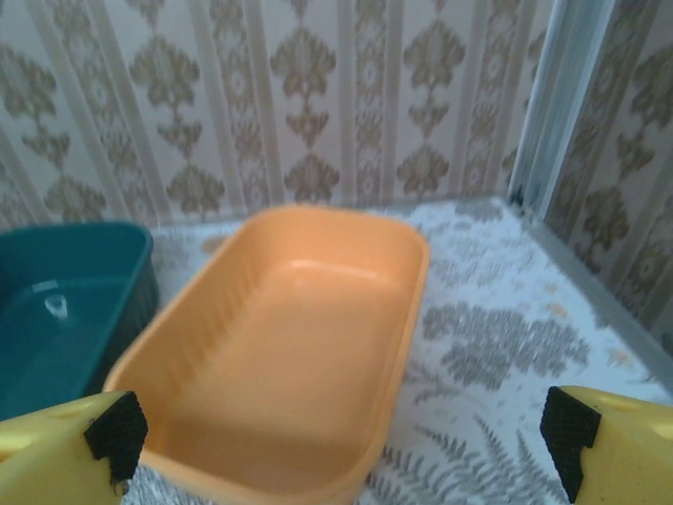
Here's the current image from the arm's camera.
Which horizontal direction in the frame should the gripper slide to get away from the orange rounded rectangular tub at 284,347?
right
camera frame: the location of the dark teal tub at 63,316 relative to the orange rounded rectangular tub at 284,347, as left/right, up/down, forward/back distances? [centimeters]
left 20.3 centimetres; up 1.9 centimetres; forward 3.4 centimetres
